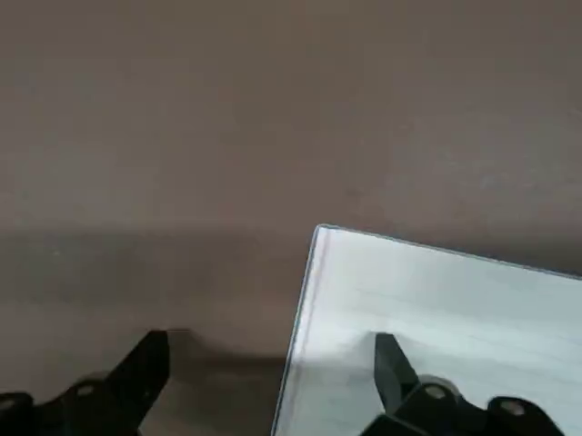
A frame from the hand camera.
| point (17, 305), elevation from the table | 0.0 cm. |
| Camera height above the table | 14.9 cm. |
